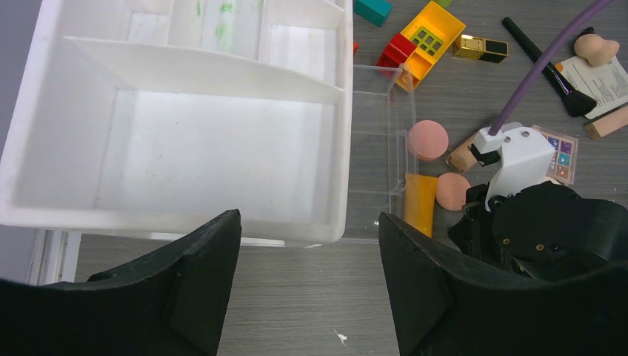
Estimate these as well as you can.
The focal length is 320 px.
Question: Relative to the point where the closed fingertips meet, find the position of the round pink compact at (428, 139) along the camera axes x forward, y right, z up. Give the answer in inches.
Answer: (11.4, 6.3, 2.9)

